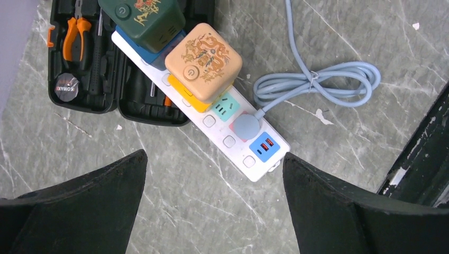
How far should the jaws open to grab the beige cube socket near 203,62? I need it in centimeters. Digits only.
5.9
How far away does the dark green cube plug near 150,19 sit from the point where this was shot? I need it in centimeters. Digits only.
20.5
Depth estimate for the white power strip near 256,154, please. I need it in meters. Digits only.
0.336
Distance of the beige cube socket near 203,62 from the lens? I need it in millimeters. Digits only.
208
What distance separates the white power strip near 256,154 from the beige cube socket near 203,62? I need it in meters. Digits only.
0.175
